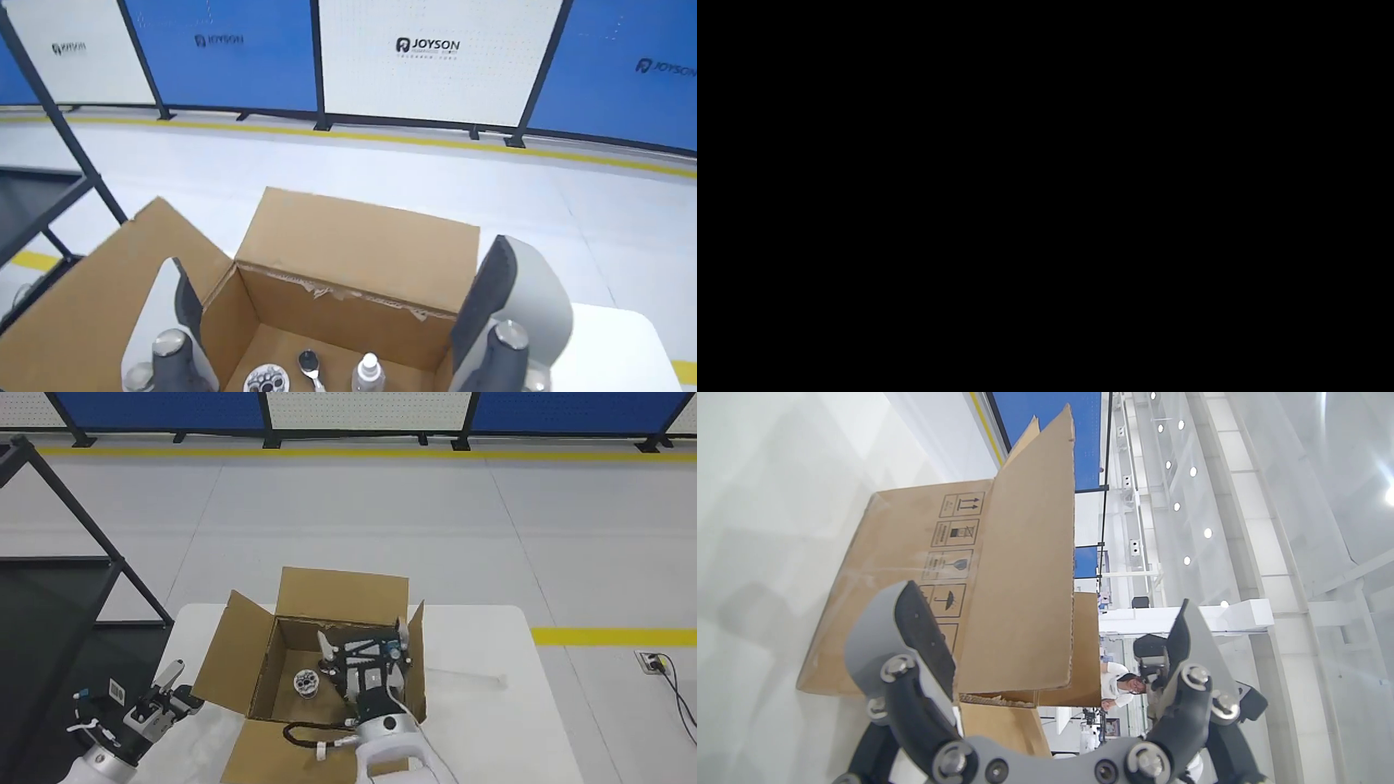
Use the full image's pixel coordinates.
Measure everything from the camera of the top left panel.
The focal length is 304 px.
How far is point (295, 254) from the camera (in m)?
0.39
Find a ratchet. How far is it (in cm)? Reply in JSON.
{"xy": [320, 389], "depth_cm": 40.7}
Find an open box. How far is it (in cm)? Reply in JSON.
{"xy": [358, 327], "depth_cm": 41.1}
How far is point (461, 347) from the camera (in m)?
0.09
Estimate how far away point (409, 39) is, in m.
1.85
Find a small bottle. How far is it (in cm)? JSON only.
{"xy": [368, 383], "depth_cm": 34.0}
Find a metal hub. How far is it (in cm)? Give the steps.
Pixel: (264, 389)
Edges: (242, 389), (289, 389)
Apparent span = 289 − 242 = 47 px
Actual span ≈ 5.8 cm
Depth = focal length × actual span ÷ apparent span = 304 × 5.8 ÷ 47 = 37.5 cm
